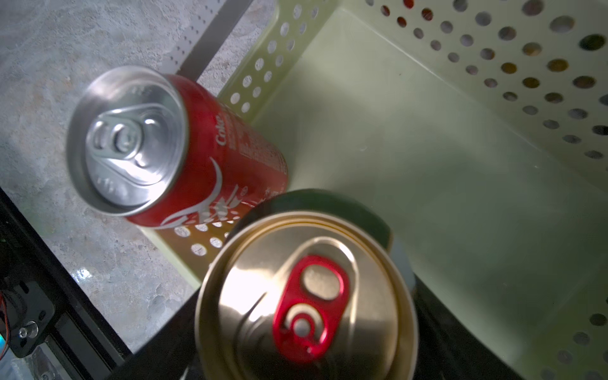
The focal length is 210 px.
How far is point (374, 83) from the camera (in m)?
0.180
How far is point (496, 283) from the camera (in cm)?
15.2
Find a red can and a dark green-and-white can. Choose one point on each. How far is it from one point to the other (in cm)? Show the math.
Red can: pixel (197, 158), depth ≈ 8.2 cm
Dark green-and-white can: pixel (306, 296), depth ≈ 6.3 cm
Offset in the image plane ≈ 5.8 cm
Depth offset = 8.2 - 6.3 = 1.9 cm
Total distance = √(offset in the image plane² + depth offset²) = √(5.8² + 1.9²) = 6.1 cm
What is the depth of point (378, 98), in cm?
17.8
